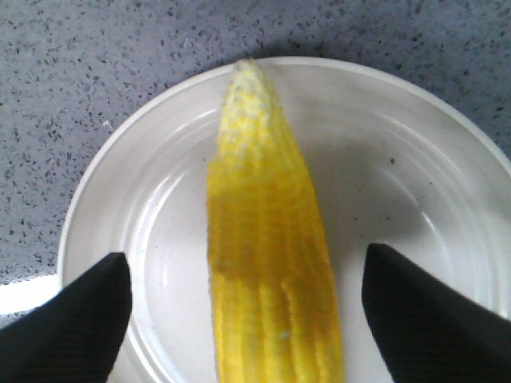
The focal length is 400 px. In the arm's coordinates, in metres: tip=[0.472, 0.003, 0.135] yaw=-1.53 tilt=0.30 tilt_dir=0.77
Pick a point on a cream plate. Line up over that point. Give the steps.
Cream plate: pixel (409, 177)
Spot straight below the gripper: (248, 269)
Gap right in the image ≈ 0.057 m
Gap up in the image ≈ 0.023 m
Image right, in the arm's axes = (cos(yaw), sin(yaw)) = (cos(-1.53), sin(-1.53)) = (0.041, -0.999)
Image up, in the arm's axes = (-sin(yaw), cos(yaw)) = (0.999, 0.041)
Move = gap right · image right + gap up · image up = 0.057 · (0.041, -0.999) + 0.023 · (0.999, 0.041) = (0.025, -0.056) m
Goal = tip + move = (0.472, 0.003) + (0.025, -0.056) = (0.497, -0.053) m
Distance to move = √(0.025² + (-0.056)²) = 0.061 m
Lined up before the move (within 0.02 m)? 0.061 ≥ 0.02, so no
